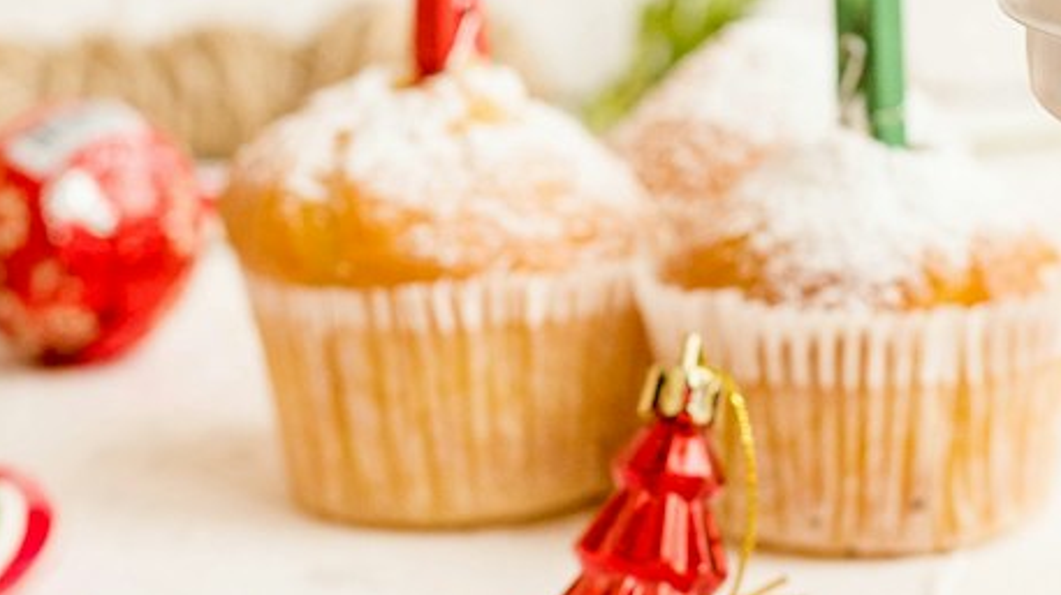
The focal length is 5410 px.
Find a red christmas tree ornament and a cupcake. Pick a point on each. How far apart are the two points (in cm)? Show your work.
Red christmas tree ornament: pixel (654, 549), depth ~ 69.6 cm
Cupcake: pixel (443, 297), depth ~ 75.7 cm
Difference in the image plane ~ 4.4 cm
Depth difference = 75.7 - 69.6 = 6.1 cm
Straight-line distance = sqrt(difference in the image plane**2 + depth difference**2) = sqrt(4.4**2 + 6.1**2) = 7.5 cm
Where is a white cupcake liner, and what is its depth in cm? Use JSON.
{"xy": [886, 410], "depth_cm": 75.0}
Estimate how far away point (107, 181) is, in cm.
84.6
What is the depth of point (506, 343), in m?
0.764
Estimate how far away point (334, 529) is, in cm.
77.9
